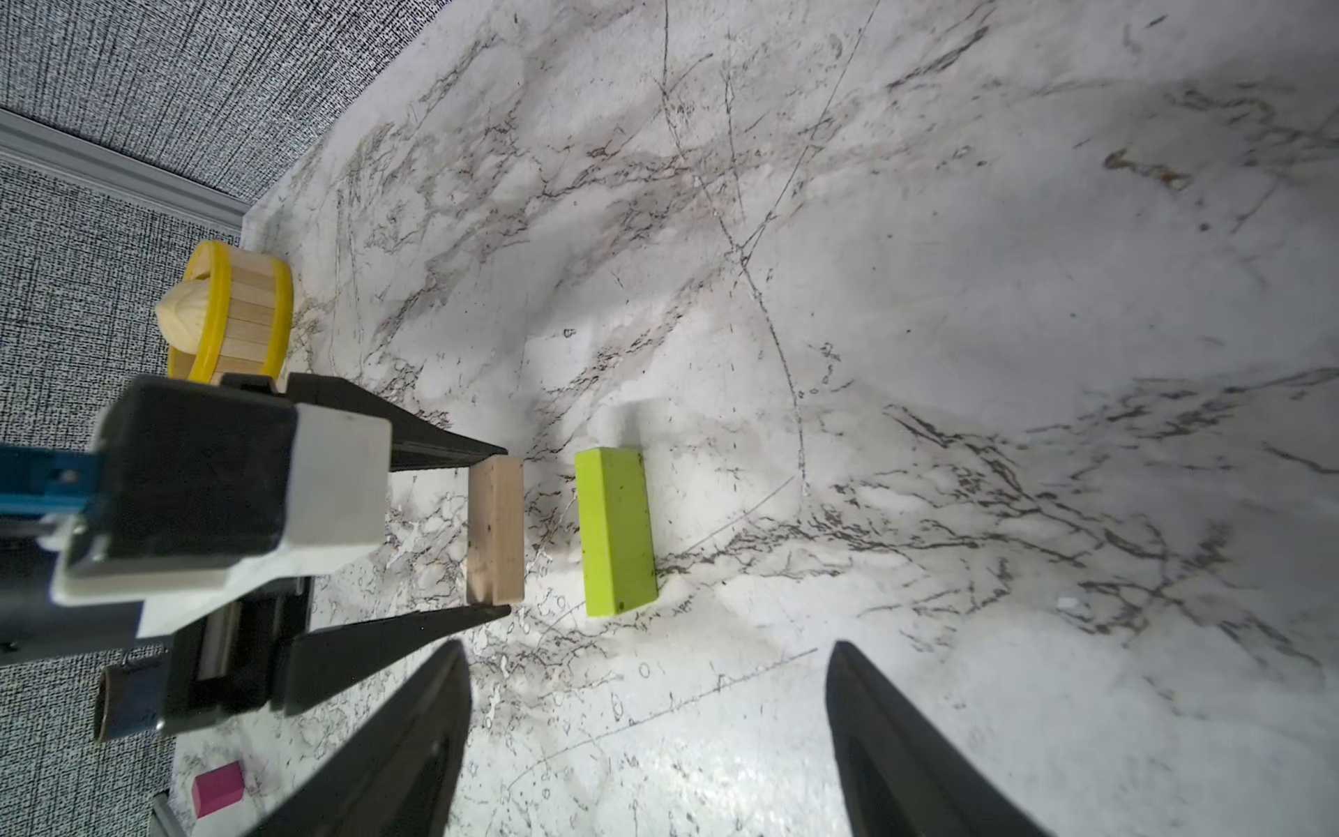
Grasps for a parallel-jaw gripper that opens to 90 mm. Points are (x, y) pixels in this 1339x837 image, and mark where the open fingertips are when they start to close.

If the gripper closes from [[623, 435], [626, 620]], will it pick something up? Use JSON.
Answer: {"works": true}

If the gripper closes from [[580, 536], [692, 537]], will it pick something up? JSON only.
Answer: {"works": true}

